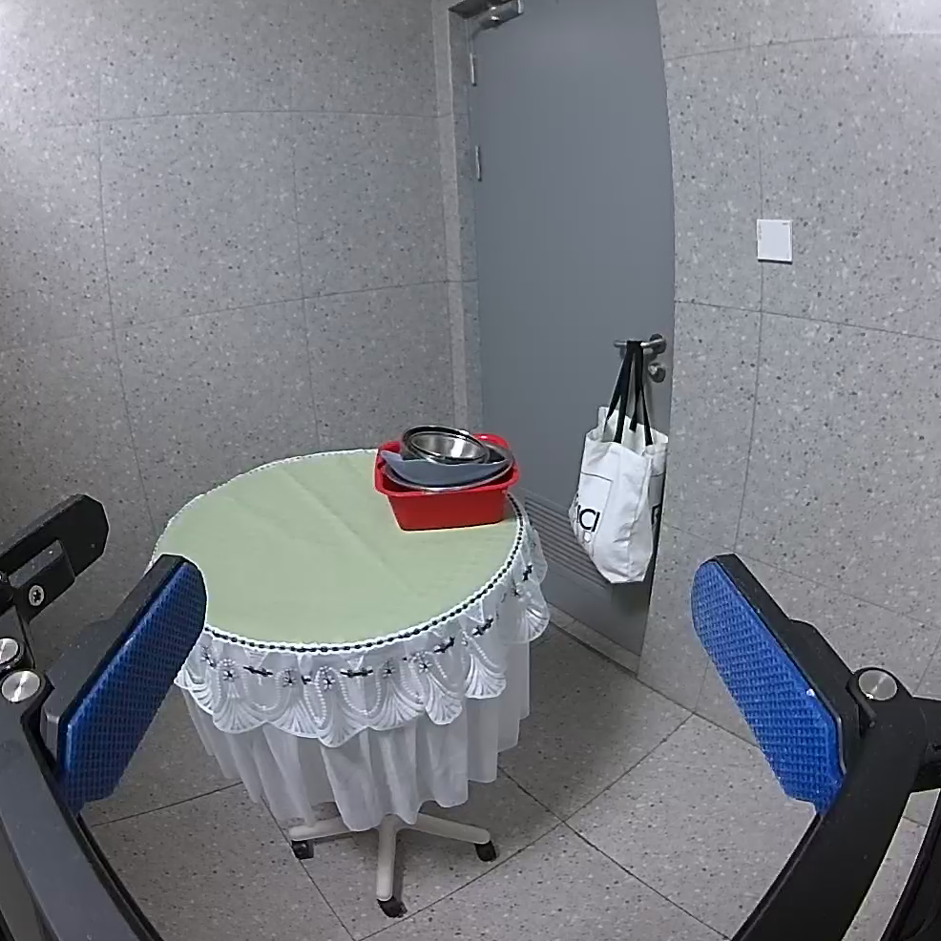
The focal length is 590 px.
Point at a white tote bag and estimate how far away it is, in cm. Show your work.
Location: (618, 500)
Endpoints: (604, 577), (641, 347)
Size in pixels = sqrt((641 - 604)**2 + (577 - 347)**2) = 233 px
Physical size ~ 61.7 cm
Distance = focal length * physical size / size in pixels = 590 * 61.7 / 233 = 156.2 cm
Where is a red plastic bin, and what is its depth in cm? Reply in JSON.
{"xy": [481, 504], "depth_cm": 88.3}
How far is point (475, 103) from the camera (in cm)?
190.5
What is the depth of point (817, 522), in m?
1.068
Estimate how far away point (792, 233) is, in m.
1.011
